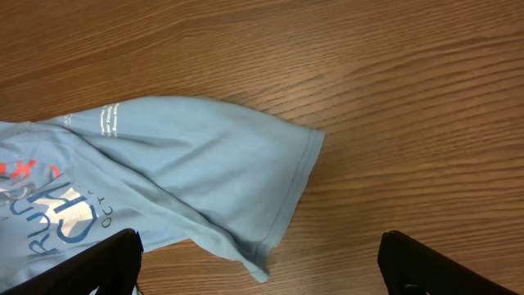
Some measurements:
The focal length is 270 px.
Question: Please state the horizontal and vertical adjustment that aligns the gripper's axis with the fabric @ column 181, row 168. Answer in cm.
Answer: left 9.8 centimetres, down 8.9 centimetres

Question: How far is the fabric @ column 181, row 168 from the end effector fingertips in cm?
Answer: 25.1 centimetres

